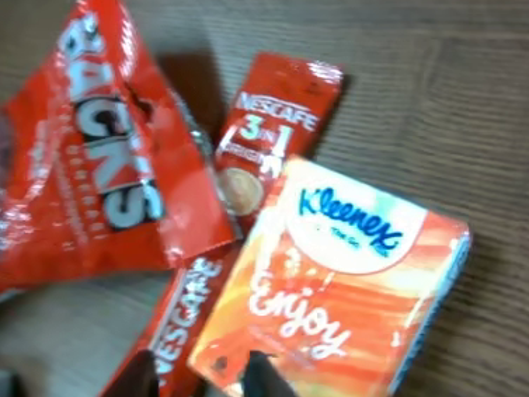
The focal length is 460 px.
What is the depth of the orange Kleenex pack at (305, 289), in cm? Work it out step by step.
Physical size ≈ 5.4 cm
Endpoints: (240, 257), (420, 346)
Apparent size = √((420 − 240)² + (346 − 257)²) = 201 px
Distance = focal length × physical size / apparent size = 460 × 5.4 / 201 = 12.4 cm
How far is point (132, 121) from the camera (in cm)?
16.8
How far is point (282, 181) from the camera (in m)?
0.138
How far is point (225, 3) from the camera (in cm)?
18.6
